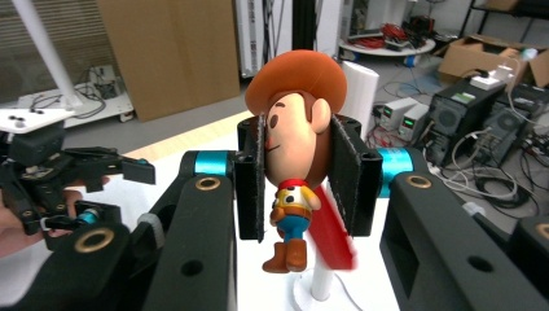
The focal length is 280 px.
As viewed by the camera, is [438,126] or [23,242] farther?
[438,126]

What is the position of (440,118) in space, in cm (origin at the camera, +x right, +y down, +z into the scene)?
(80.7, -17.7, 135.8)

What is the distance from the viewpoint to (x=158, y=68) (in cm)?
179.1

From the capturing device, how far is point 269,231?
1.245 ft

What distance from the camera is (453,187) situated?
1.35 m

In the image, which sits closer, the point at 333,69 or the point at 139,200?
the point at 333,69

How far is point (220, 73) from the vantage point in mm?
2020

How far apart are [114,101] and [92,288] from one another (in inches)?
87.14

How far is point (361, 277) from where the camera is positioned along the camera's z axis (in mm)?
322

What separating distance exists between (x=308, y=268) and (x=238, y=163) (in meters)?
0.29

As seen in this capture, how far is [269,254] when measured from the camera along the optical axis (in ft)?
1.15

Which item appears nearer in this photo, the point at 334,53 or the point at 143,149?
the point at 143,149

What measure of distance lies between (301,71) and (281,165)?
0.04 m

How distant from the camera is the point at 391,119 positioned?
1664mm

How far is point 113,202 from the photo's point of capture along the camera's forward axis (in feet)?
1.41

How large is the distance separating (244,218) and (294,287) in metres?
0.24

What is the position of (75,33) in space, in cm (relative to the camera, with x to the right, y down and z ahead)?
(-134.3, -82.5, 188.7)

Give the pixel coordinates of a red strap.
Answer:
(333,233)
